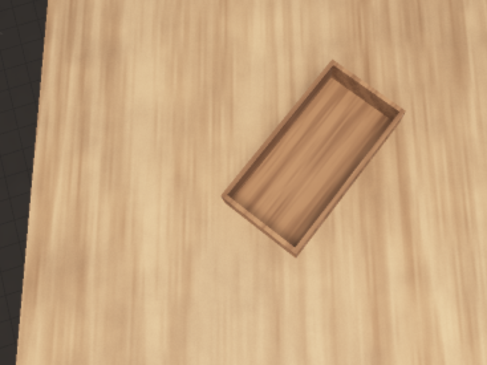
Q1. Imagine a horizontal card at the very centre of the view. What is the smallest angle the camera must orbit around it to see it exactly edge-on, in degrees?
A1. around 76°

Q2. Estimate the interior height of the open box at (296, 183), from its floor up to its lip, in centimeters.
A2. around 2 cm

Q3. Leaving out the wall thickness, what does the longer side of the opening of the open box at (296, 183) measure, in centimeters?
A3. around 10 cm

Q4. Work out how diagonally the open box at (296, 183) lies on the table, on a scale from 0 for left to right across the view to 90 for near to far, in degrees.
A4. around 51°

